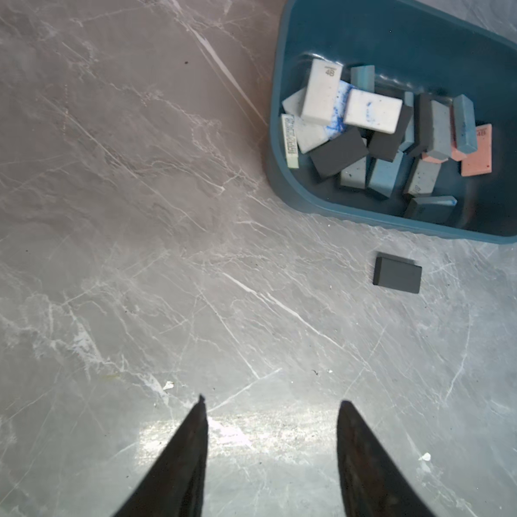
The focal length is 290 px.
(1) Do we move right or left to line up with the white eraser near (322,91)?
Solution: My answer: right.
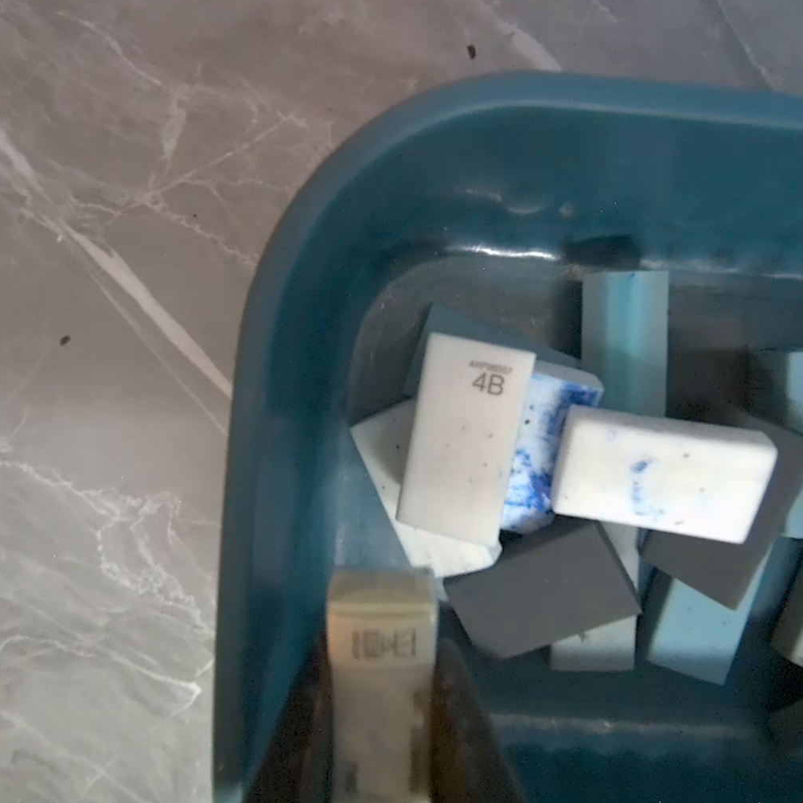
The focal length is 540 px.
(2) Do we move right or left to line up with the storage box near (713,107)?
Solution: My answer: right.
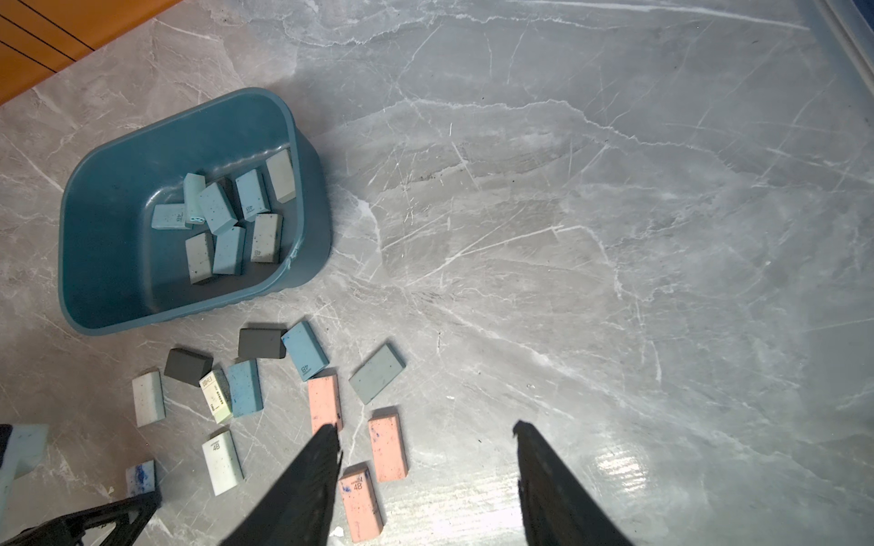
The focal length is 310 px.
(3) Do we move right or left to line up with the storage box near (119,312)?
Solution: My answer: left.
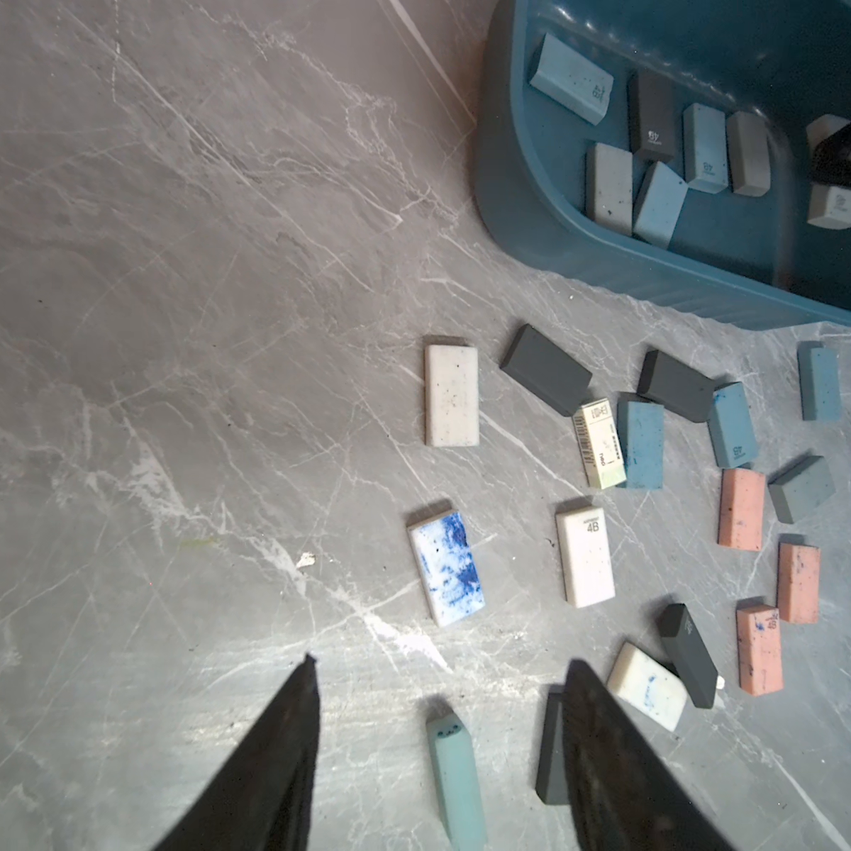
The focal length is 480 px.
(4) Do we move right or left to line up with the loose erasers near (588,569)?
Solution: My answer: right.
